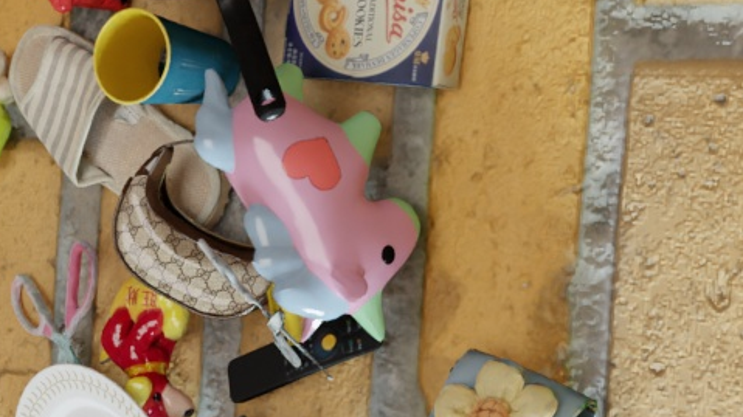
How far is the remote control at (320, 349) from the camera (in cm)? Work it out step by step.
Edges: (228, 386), (366, 331)
Real size across the view ≈ 12.4 cm
Size in the image = √((366 − 228)² + (386 − 331)²) = 149 px
Focal length ≈ 1420 px
Distance = focal length × real size / size in the image = 1420 × 12.4 / 149 = 118.2 cm
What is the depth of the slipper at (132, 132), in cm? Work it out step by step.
Edges: (14, 49), (215, 226)
Real size across the view ≈ 24.1 cm
Size in the image = √((215 − 14)² + (226 − 49)²) = 268 px
Distance = focal length × real size / size in the image = 1420 × 24.1 / 268 = 127.7 cm
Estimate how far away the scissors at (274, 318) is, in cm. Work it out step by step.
Edges: (196, 241), (318, 326)
Real size across the view ≈ 11.6 cm
Size in the image = √((318 − 196)² + (326 − 241)²) = 149 px
Distance = focal length × real size / size in the image = 1420 × 11.6 / 149 = 110.6 cm
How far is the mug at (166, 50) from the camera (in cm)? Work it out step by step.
Edges: (92, 57), (236, 57)
Real size across the view ≈ 12.1 cm
Size in the image = 236 − 92 = 144 px
Distance = focal length × real size / size in the image = 1420 × 12.1 / 144 = 119.3 cm
